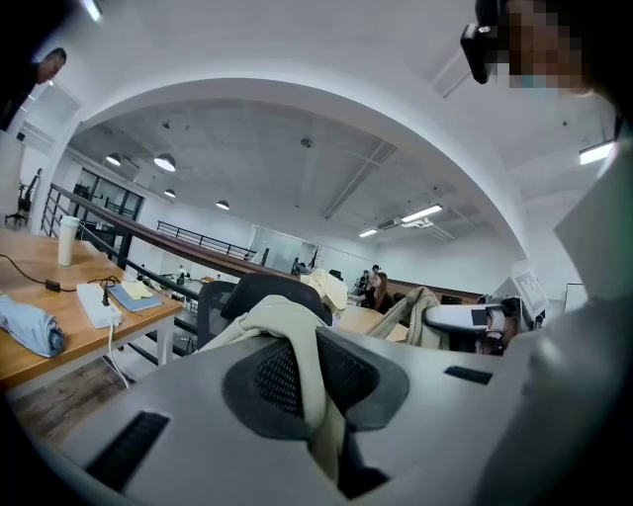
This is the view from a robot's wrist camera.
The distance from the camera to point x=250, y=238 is 5530 millimeters.
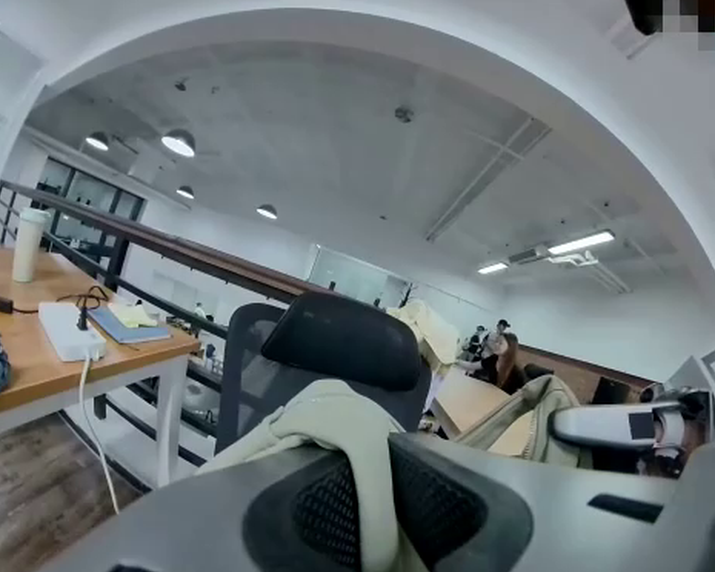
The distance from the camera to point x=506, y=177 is 2911 millimeters.
